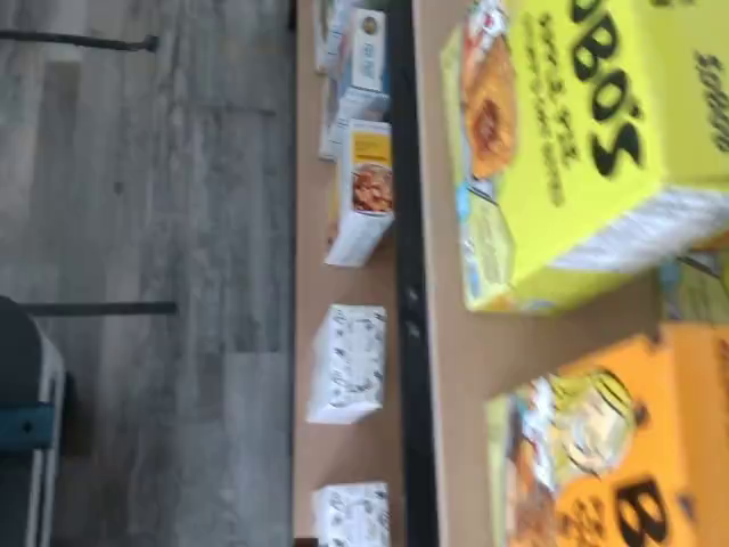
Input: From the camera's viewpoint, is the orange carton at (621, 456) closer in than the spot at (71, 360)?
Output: yes
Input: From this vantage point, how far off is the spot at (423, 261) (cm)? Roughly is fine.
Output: 36 centimeters
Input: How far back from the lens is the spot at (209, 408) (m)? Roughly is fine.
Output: 1.01 meters
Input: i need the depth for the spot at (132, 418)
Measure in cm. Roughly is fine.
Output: 98 centimeters
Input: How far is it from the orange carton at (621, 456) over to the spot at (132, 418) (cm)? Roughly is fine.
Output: 89 centimeters
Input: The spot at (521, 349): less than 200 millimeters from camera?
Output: no
